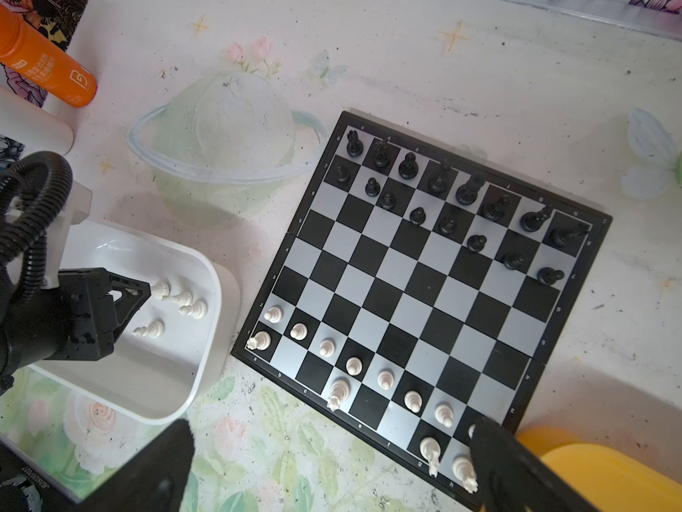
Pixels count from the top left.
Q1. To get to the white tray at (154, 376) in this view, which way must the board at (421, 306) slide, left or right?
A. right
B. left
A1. B

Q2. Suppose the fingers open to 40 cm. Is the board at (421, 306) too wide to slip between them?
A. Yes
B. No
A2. B

